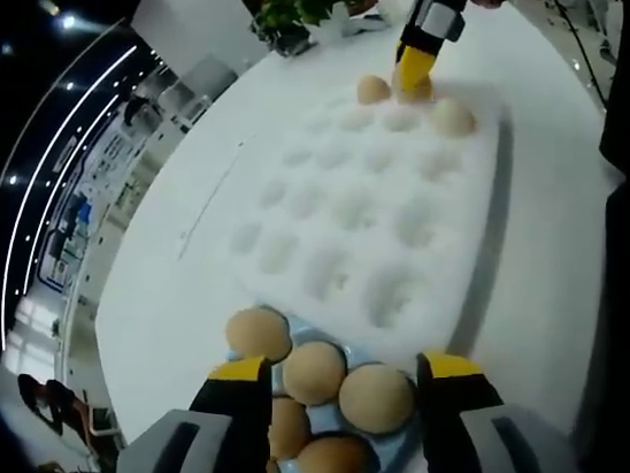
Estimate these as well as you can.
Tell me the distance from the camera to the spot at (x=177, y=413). 54 millimeters
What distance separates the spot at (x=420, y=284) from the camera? 133 millimeters
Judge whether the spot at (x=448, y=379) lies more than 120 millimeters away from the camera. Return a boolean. false
